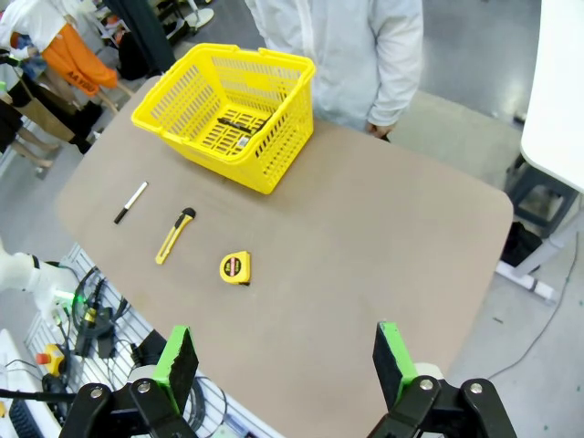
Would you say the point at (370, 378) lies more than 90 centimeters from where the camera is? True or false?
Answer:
false
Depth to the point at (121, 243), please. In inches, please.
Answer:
29.9 inches
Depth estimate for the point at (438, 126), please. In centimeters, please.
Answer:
171.4 centimeters
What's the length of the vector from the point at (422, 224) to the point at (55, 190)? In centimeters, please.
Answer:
298.9 centimeters
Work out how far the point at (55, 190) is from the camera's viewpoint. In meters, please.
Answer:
2.412 meters
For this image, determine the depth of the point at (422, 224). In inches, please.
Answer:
23.0 inches
